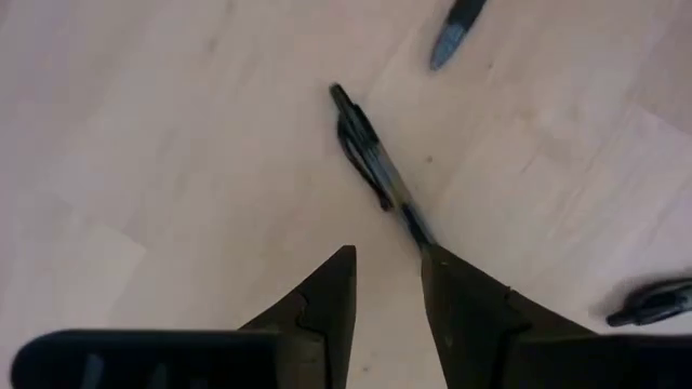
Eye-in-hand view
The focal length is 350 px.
[request] Where along the depth axis is pixel (217, 246), counting from the camera in cm? Tell me briefly.
[reply] It's 14.8 centimeters away.
[request] please estimate depth for the pen at (373, 170)
Give it in cm. Tell me briefly.
[reply] Maybe 14.4 centimeters.
[request] Is pixel (193, 263) less than 21 centimeters away from where the picture was taken?
[reply] Yes
[request] In this picture, how far from the camera is pixel (653, 223) in cm? Tell me briefly.
[reply] Roughly 15.4 centimeters.
[request] Say the depth of pixel (553, 193). Give it in cm. Tell me briefly.
[reply] The camera is 15.1 centimeters from pixel (553, 193).
[request] Pixel (480, 317) is it farther from camera than pixel (403, 76)?
[reply] No
[request] At what distance from the camera does pixel (32, 65) appear in cm? Tell me briefly.
[reply] Somewhere near 13.9 centimeters.
[request] How far apart are pixel (653, 223) and pixel (217, 246) in real space, point to point in cm? Tell me briefly.
[reply] It comes to 19.1 centimeters.
